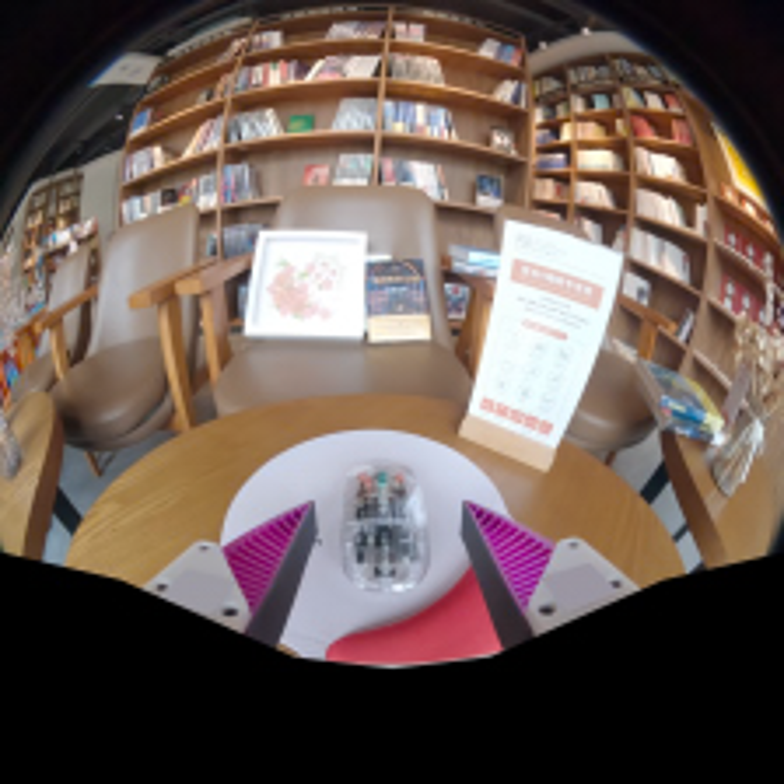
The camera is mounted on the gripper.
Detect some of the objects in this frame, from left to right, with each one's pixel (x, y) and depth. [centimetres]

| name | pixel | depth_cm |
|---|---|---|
| white framed picture | [306, 285] | 71.7 |
| transparent computer mouse | [383, 544] | 17.2 |
| brown leather chair | [397, 222] | 77.2 |
| dark book | [397, 292] | 74.3 |
| dark book | [488, 187] | 150.8 |
| white sign board | [554, 302] | 22.1 |
| brown leather chair | [610, 414] | 54.5 |

